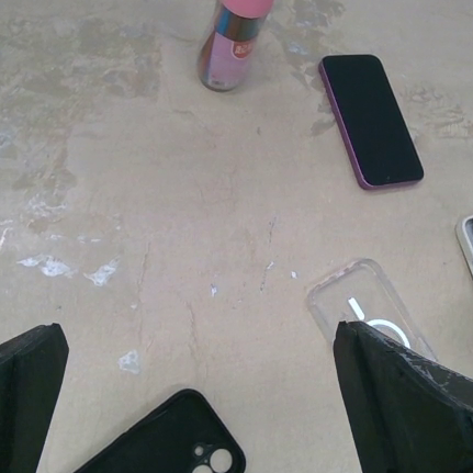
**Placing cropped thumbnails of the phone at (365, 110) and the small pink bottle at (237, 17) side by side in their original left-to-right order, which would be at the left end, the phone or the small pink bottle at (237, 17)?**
the small pink bottle

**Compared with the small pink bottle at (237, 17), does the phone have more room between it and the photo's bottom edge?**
no

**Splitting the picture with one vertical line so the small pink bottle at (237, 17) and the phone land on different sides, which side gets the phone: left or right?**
right

